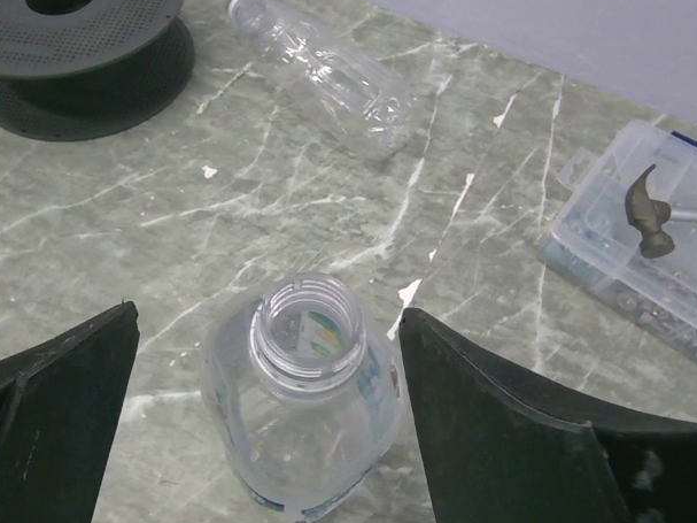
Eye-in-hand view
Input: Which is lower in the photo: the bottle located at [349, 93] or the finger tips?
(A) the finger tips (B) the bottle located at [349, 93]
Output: A
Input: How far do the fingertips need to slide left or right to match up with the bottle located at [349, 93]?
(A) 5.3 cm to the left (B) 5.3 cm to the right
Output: B
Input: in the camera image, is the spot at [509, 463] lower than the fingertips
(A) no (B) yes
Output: B
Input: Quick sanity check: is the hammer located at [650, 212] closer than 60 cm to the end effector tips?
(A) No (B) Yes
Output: B
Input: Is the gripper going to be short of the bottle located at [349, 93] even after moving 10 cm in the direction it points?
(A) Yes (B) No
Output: A
